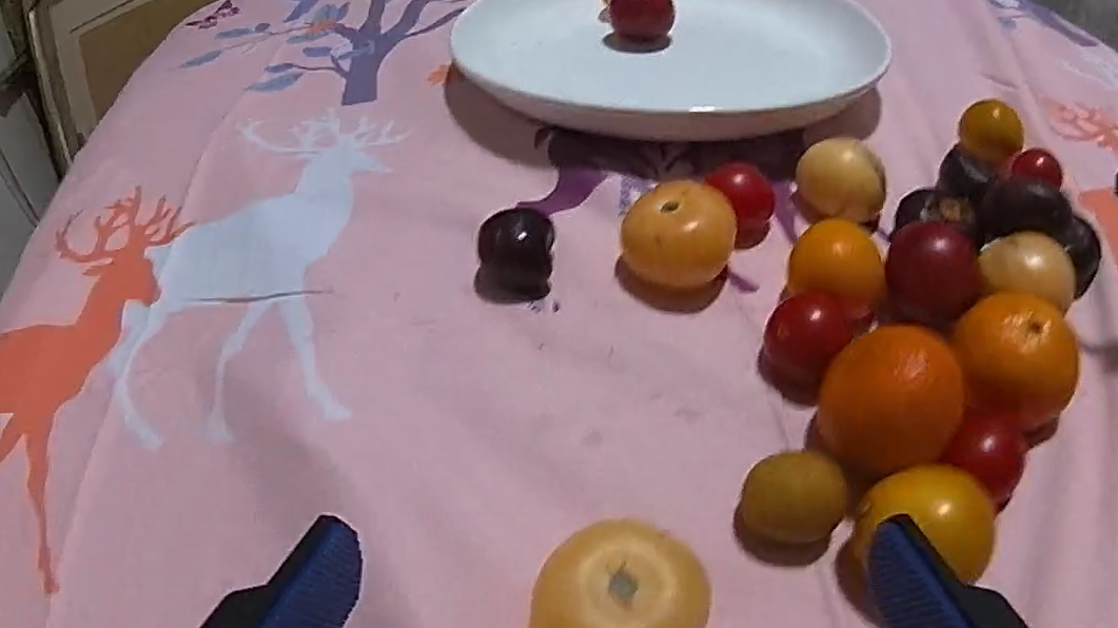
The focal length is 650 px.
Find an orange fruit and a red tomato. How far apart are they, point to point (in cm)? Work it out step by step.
Orange fruit: pixel (894, 400), depth ≈ 15.9 cm
Red tomato: pixel (811, 325), depth ≈ 19.3 cm
Gap across the image ≈ 2.4 cm
Depth gap = 19.3 − 15.9 = 3.4 cm
Straight-line distance = √(gap across the image² + depth gap²) = √(2.4² + 3.4²) = 4.2 cm
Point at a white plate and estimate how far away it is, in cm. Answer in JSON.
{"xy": [765, 48], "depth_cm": 37.1}
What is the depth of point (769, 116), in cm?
26.5
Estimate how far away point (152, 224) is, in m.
0.27
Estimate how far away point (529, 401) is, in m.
0.20
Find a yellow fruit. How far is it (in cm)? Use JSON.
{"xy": [793, 496], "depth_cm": 15.9}
